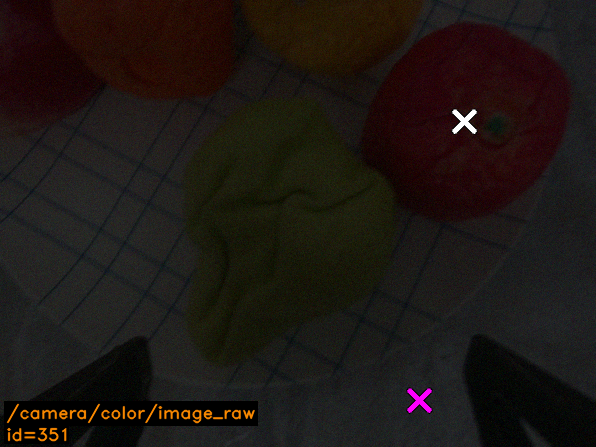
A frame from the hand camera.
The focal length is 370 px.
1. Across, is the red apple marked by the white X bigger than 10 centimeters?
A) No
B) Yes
A
